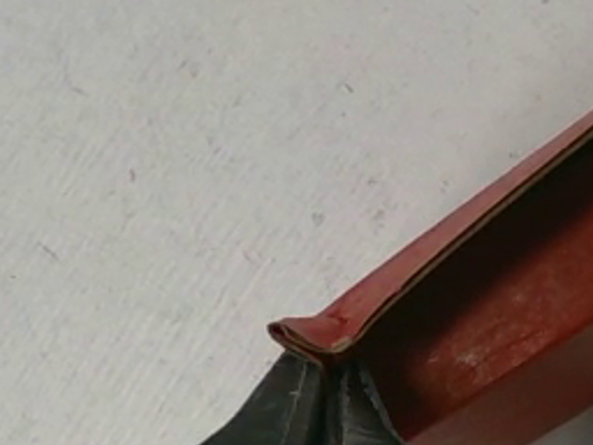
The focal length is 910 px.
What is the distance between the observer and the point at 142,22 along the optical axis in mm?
296

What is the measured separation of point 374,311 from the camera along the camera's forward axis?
14.0 centimetres

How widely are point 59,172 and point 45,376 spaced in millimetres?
64

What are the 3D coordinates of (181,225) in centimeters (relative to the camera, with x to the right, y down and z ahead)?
(-3.3, 0.1, 26.9)

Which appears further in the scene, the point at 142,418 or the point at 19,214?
the point at 19,214

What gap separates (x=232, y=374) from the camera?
24.8 cm

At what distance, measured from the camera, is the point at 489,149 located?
236 millimetres

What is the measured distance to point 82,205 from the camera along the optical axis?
0.938ft

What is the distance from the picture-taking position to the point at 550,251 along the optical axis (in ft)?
0.475

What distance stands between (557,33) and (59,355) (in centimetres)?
16.9

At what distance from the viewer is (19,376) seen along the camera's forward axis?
0.278 m

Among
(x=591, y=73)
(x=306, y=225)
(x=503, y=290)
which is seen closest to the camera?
(x=503, y=290)

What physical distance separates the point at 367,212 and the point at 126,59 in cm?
10.0

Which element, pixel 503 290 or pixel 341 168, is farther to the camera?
pixel 341 168

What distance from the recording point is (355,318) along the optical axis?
14.4 cm

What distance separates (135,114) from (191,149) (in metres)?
0.025

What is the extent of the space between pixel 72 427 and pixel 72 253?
0.173 ft

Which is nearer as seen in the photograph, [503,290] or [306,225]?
[503,290]

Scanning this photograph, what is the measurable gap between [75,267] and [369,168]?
0.096m

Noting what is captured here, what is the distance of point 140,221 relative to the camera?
27.5cm

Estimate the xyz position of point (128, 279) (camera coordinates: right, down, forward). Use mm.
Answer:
(-49, 17, 271)

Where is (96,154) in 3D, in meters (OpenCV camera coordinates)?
(-0.062, -0.021, 0.289)

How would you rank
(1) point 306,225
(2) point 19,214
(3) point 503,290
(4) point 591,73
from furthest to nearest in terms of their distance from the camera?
(2) point 19,214, (1) point 306,225, (4) point 591,73, (3) point 503,290
